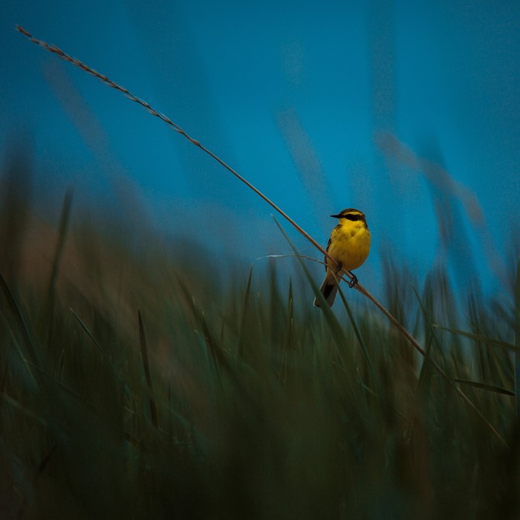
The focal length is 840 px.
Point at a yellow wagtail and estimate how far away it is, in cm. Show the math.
Pixel: (345, 251)
Edge pixels: (327, 303), (358, 209)
Size in pixels = √((358 − 327)² + (303 − 209)²) = 99 px
True size ≈ 11.5 cm
Depth = focal length × true size ÷ size in pixels = 840 × 11.5 ÷ 99 = 97.6 cm
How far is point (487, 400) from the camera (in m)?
0.529
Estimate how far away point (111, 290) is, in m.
0.486
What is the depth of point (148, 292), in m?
0.488
